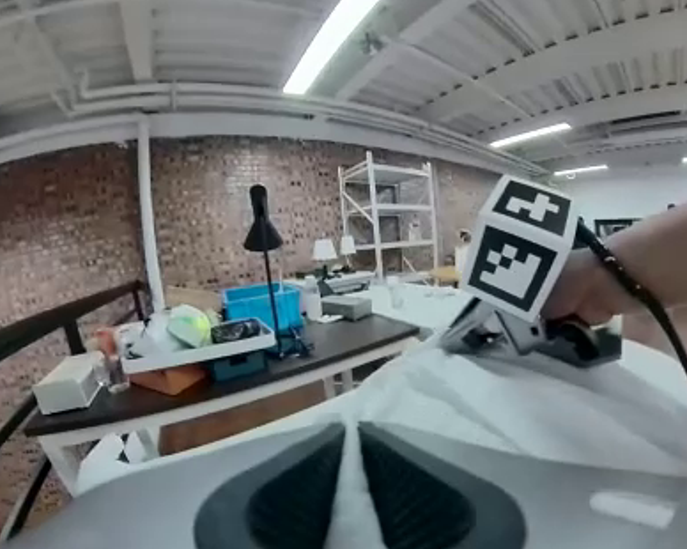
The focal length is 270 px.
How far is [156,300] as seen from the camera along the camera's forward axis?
2.17 metres

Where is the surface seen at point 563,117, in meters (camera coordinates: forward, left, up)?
(3.175, -3.388, 2.491)

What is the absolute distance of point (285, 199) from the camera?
9.617ft

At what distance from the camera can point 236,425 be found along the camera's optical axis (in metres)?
1.50

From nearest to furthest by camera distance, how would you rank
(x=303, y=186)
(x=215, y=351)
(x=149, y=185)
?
(x=215, y=351), (x=149, y=185), (x=303, y=186)

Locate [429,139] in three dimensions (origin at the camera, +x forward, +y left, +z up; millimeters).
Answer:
(3784, -1294, 2071)

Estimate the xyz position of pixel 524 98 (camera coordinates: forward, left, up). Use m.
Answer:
(3.057, -2.564, 2.556)

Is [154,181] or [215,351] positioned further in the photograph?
[154,181]

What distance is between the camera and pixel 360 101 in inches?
128.14

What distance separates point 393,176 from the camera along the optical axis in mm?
3128

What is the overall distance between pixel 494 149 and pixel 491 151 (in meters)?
0.11

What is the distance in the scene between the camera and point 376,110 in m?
2.88

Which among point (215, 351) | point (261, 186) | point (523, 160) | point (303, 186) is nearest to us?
point (215, 351)

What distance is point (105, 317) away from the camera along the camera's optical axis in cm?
204.2

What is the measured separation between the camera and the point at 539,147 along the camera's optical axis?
466.2 cm

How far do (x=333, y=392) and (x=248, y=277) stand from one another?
5.435 feet

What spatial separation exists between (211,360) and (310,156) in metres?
2.93

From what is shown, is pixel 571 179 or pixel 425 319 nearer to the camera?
pixel 425 319

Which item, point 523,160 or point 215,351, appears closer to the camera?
point 215,351

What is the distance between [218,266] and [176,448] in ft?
5.80

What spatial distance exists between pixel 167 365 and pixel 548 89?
15.509 feet

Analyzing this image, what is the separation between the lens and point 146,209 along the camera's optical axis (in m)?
2.12

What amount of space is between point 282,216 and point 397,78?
6.960 feet
